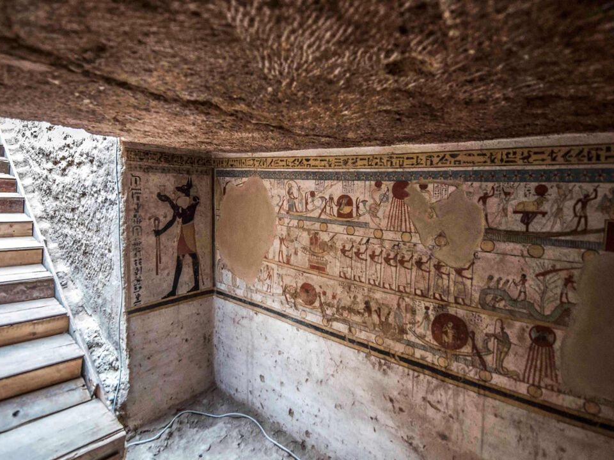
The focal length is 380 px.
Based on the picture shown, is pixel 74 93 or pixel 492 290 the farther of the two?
pixel 492 290

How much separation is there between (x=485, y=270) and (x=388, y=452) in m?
1.33

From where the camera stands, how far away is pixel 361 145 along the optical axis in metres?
2.46

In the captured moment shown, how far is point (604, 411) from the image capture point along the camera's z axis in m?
1.83

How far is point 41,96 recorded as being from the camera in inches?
47.9

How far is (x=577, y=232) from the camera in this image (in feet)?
6.09

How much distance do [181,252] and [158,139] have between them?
112 centimetres

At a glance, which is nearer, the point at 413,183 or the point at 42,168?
the point at 413,183

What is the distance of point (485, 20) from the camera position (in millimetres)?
714

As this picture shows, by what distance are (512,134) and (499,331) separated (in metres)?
0.99

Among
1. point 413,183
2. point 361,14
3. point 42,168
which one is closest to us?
point 361,14

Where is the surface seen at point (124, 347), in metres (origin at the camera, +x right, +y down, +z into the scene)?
(-1.44, 0.93, 2.87)

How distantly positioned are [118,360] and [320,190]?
2.09 meters

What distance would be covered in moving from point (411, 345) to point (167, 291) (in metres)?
1.99

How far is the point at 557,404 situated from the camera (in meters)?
1.93

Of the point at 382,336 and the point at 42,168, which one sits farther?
the point at 42,168

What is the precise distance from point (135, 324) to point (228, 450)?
1.22 metres

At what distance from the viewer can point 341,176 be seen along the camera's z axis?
2620 mm

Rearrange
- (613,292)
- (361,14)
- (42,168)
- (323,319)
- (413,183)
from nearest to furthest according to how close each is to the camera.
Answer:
1. (361,14)
2. (613,292)
3. (413,183)
4. (323,319)
5. (42,168)

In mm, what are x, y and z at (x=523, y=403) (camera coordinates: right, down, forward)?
(1068, 866, 2011)

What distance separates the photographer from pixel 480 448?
2.13m

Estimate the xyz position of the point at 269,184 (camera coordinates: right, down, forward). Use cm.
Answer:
(-31, -37, 306)

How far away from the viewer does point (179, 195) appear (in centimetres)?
318
